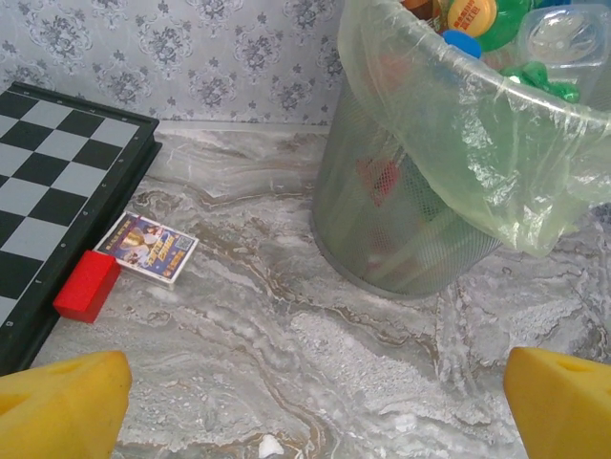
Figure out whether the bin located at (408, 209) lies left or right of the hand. right
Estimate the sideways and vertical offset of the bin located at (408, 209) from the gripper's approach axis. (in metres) right 0.08 / down 0.05
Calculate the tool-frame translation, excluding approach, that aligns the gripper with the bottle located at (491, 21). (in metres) right 0.13 / up 0.09
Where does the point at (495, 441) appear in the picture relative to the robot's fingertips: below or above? below
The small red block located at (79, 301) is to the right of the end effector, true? no
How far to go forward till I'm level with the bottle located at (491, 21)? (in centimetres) 25
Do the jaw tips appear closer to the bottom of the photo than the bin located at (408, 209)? yes
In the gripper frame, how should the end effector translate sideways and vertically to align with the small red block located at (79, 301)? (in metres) left 0.21 / down 0.13
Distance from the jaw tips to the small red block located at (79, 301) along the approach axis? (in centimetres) 20
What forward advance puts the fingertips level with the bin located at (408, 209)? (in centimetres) 22
